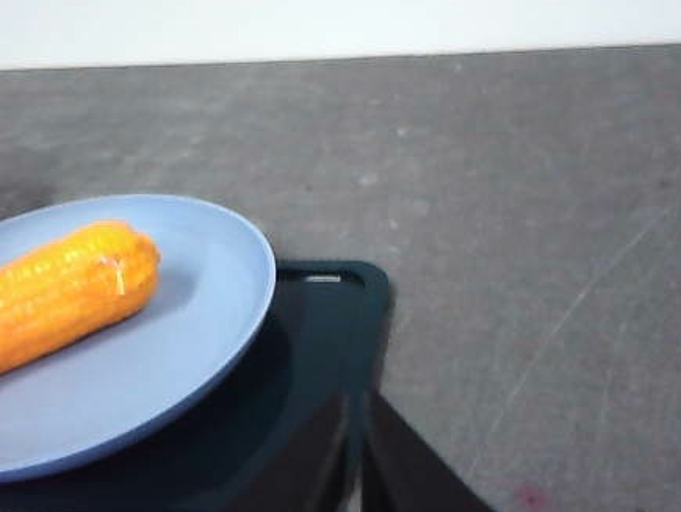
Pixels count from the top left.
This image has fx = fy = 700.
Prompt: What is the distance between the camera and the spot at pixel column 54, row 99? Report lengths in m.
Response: 0.672

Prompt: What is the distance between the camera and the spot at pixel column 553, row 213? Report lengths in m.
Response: 0.416

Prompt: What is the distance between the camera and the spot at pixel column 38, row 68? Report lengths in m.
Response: 0.758

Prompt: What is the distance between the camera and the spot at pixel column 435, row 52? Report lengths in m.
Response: 0.685

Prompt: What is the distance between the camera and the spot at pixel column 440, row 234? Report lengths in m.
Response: 0.408

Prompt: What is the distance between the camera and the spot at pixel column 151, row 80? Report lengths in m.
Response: 0.699

